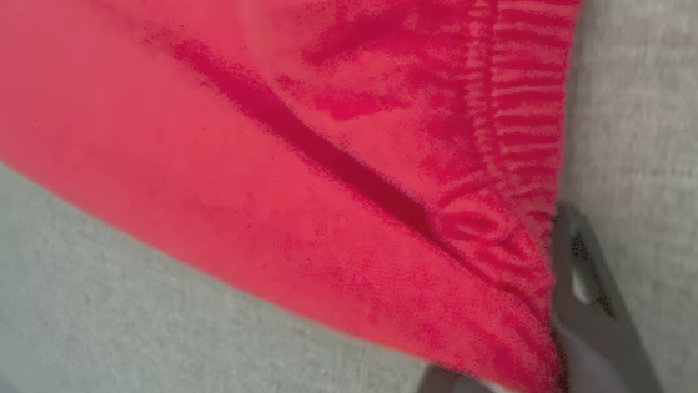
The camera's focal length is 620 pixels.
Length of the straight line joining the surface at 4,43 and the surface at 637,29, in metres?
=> Around 0.214 metres, point to point.
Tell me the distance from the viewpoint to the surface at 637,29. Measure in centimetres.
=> 9.4 centimetres, roughly.
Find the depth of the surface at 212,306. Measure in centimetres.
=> Around 17.9 centimetres.
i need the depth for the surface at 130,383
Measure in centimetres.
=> Close to 21.6 centimetres.
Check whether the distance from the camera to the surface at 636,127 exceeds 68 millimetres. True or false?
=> True
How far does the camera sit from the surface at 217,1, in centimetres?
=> That's 15.6 centimetres.
